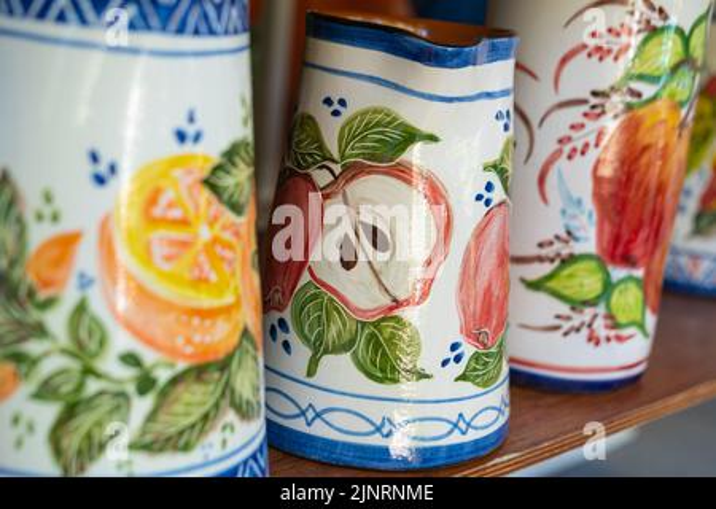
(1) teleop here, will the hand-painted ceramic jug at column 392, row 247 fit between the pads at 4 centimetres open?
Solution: no
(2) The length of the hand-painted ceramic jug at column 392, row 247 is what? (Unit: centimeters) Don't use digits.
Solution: twenty centimetres
